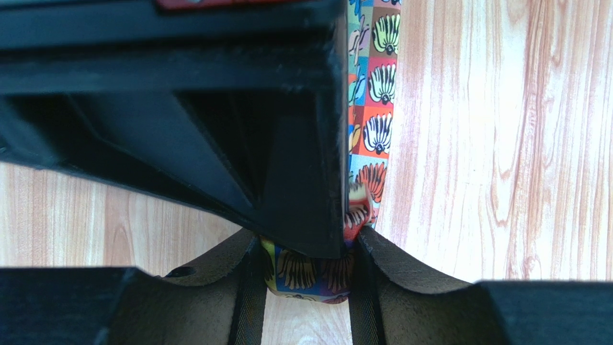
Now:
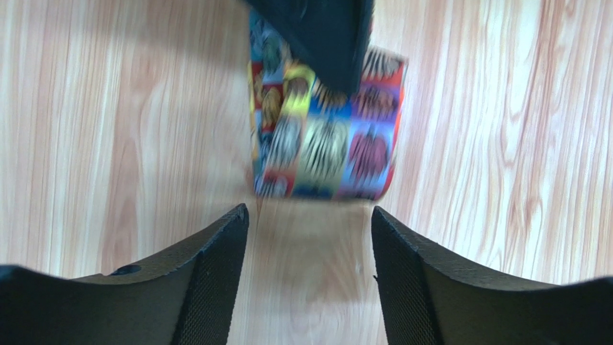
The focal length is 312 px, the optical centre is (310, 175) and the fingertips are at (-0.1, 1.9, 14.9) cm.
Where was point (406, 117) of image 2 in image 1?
[390, 183]
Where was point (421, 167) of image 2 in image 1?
[409, 232]
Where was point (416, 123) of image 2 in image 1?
[401, 189]
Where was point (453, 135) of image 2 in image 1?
[440, 197]
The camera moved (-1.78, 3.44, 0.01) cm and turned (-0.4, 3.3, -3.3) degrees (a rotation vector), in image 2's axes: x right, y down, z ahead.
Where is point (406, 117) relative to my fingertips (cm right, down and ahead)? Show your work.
Same point in image 1: (390, 183)
Lens distortion: small
Corrected for the turn = (390, 183) rotated by (0.4, -3.3, 3.3) degrees = (371, 185)
Parallax in y = 185 - 117 = 68 px
Pixels from centre = 185 - 175 = 10 px
Depth = (focal length × move down - pixels from centre × move ahead) / parallax = (312 × 3.44 - 10 × 0.01) / 68 = (1073.28 - 0.1) / 68 = 1073.18 / 68 = 15.8 cm
Right of the camera = (x - centre x) × depth / focal length = (406 - 310) × 15.8 / 312 = 4.9 cm
Down from the camera = (y - centre y) × depth / focal length = (117 - 175) × 15.8 / 312 = -2.9 cm
From the fingertips = (right, down, depth) - fingertips = (4.9, -2.9, 15.8) - (-0.1, 1.9, 14.9) = (5.0, -4.8, 0.9) cm
Between the fingers? no
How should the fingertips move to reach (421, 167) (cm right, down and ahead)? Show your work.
Same point in image 1: (409, 232)
Lens distortion: small
Corrected for the turn = (409, 232) rotated by (0.4, -3.3, 3.3) degrees = (386, 234)
Parallax in y = 234 - 167 = 67 px
Pixels from centre = 234 - 175 = 59 px
Depth = (focal length × move down - pixels from centre × move ahead) / parallax = (312 × 3.44 - 59 × 0.01) / 67 = (1073.28 - 0.59) / 67 = 1072.69 / 67 = 16.0 cm
Right of the camera = (x - centre x) × depth / focal length = (421 - 310) × 16.0 / 312 = 5.7 cm
Down from the camera = (y - centre y) × depth / focal length = (167 - 175) × 16.0 / 312 = -0.4 cm
From the fingertips = (right, down, depth) - fingertips = (5.7, -0.4, 16.0) - (-0.1, 1.9, 14.9) = (5.8, -2.3, 1.1) cm
Between the fingers? no
